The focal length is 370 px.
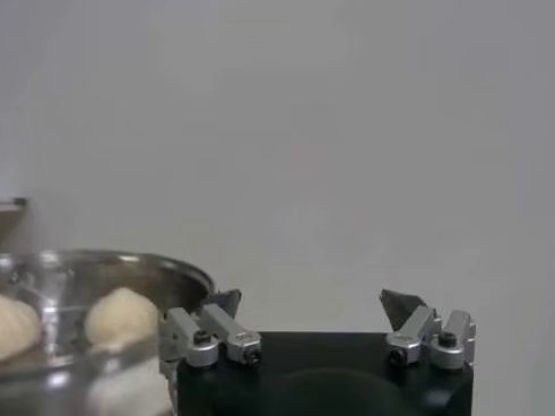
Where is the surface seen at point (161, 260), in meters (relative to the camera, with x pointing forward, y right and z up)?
(0.466, -0.144, -0.065)

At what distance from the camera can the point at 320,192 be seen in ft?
1.745

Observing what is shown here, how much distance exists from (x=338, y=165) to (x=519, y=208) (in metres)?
0.227

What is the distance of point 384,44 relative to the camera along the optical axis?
48.0 centimetres

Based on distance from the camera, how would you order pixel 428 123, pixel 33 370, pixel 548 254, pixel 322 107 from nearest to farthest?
pixel 33 370 < pixel 548 254 < pixel 428 123 < pixel 322 107

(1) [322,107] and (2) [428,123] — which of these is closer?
(2) [428,123]

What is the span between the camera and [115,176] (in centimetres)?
76.7

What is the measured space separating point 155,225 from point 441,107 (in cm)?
53.3

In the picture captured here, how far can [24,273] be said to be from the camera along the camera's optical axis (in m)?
0.453

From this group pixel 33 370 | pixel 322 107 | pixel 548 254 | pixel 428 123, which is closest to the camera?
pixel 33 370

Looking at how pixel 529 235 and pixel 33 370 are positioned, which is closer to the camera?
pixel 33 370

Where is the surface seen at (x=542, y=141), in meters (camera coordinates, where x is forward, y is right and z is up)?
(0.387, 0.288, 0.072)

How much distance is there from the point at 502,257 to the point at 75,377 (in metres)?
0.426

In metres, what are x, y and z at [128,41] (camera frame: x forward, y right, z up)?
(0.736, -0.292, 0.326)

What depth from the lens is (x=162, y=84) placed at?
2.269ft

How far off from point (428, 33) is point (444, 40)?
0.074 feet

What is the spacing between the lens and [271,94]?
572mm

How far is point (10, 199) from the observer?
3.098 feet

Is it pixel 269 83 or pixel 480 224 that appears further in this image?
pixel 269 83

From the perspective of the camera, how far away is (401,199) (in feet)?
1.544

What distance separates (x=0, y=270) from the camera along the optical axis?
0.438m

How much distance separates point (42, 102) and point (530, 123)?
3.243 ft

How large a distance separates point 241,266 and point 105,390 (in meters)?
0.382
